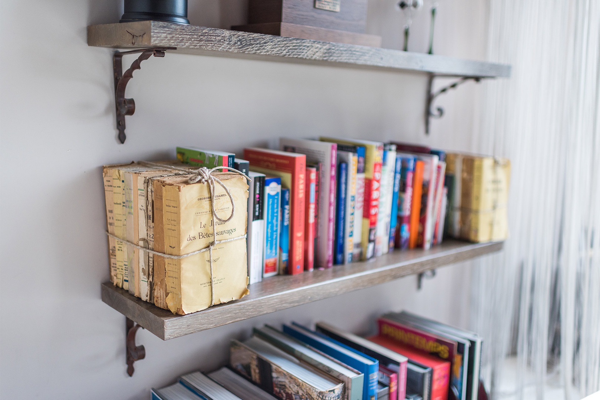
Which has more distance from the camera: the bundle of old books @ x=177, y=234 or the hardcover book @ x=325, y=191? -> the hardcover book
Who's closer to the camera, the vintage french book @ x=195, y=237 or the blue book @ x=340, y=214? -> the vintage french book
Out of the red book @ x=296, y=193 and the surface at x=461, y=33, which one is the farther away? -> the surface at x=461, y=33
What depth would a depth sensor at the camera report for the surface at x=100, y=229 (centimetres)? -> 116 cm
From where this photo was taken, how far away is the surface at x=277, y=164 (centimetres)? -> 121 cm
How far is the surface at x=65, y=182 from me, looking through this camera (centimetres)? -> 112 cm
